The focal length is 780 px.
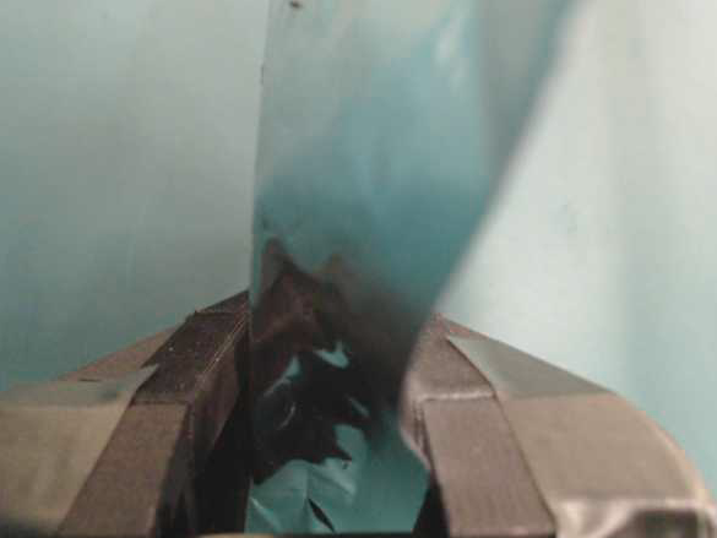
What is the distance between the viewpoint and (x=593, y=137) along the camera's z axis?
8.04 inches

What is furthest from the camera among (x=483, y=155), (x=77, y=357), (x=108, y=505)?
(x=483, y=155)

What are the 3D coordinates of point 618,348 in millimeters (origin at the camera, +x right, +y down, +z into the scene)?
(56, 17, 171)

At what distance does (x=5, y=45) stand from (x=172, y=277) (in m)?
0.076

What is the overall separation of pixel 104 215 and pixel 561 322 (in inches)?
3.99

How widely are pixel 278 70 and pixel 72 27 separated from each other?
0.052 metres

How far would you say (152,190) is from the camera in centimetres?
17.0

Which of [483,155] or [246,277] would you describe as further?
[483,155]

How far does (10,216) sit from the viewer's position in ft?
0.526

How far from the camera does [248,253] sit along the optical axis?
0.166 metres

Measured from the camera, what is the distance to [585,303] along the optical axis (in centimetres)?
17.6

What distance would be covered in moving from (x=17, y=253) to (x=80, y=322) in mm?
21

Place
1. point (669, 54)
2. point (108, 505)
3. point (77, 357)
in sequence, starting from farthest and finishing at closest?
point (669, 54) > point (77, 357) > point (108, 505)

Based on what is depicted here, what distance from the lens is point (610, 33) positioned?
228 millimetres

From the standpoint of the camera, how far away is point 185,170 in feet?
0.573

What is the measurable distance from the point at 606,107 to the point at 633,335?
0.069 meters

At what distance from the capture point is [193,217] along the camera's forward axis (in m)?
0.168

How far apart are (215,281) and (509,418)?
9.1 centimetres

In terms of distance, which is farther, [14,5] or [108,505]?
[14,5]

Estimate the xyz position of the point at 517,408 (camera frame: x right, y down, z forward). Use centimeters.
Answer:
(1.7, 1.5, 8.5)

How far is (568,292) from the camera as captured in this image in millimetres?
177

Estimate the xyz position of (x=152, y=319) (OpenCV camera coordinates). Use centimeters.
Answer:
(-4.1, 1.0, 15.4)

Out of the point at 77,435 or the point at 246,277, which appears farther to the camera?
the point at 246,277
